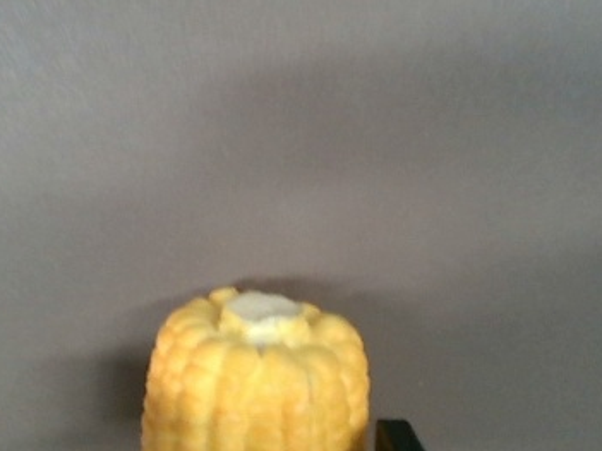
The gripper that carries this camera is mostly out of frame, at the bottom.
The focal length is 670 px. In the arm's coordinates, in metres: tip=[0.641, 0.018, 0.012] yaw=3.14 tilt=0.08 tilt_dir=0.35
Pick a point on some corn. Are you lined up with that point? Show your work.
Corn: pixel (254, 412)
Going straight down, the gripper lands at: (187, 434)
Gap right in the picture ≈ 0.017 m
Gap up in the picture ≈ 0.020 m
Picture right, in the arm's axes = (cos(yaw), sin(yaw)) = (cos(3.14), sin(3.14)) = (-1.000, 0.002)
Picture up, in the arm's axes = (-sin(yaw), cos(yaw)) = (-0.002, -1.000)
Move = gap right × picture right + gap up × picture up = 0.017 × (-1.000, 0.002) + 0.020 × (-0.002, -1.000) = (-0.017, -0.020) m
Target = tip + move = (0.641, 0.018) + (-0.017, -0.020) = (0.624, -0.002) m
Distance to move = √((-0.017)² + (-0.020)²) = 0.026 m
Lined up (within 0.02 m)? 0.026 ≥ 0.02, so no
